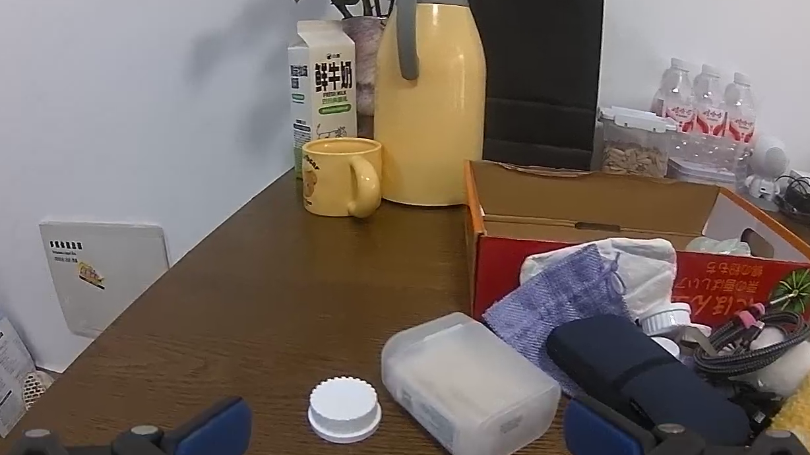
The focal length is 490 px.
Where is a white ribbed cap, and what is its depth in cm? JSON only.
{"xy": [343, 404], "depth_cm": 26.1}
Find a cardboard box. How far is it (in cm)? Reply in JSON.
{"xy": [523, 211], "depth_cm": 55.2}
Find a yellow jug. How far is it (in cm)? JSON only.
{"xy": [431, 56], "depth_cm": 52.0}
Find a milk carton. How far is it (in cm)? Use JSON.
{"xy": [321, 56], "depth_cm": 60.1}
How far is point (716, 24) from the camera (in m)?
0.642
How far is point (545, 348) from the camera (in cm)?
32.0
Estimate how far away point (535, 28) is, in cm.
61.4
